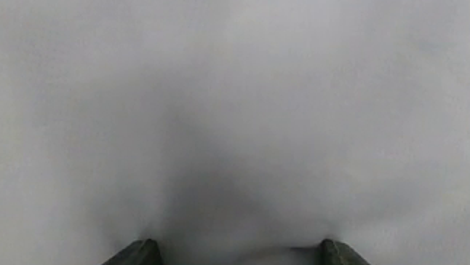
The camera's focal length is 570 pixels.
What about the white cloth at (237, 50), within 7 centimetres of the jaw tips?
Yes.
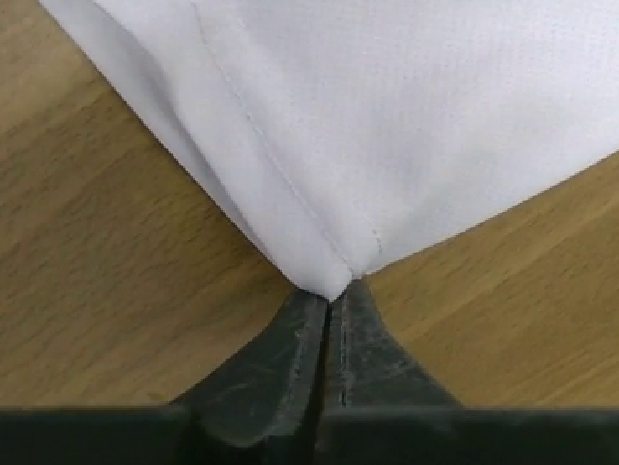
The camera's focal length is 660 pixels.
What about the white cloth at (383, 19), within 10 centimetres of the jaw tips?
Yes.
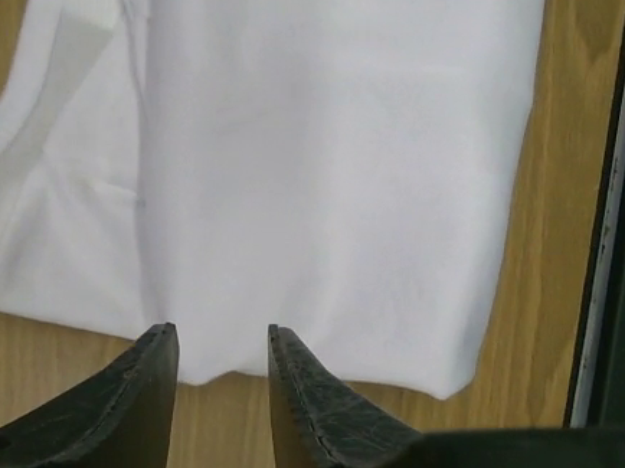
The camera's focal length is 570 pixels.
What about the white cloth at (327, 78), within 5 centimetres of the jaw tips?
No.
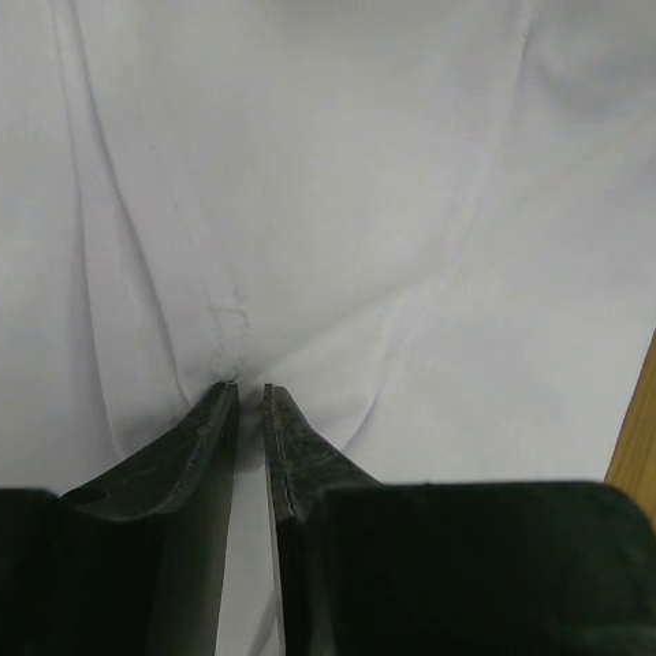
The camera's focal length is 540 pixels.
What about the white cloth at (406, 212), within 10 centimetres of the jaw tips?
Yes.
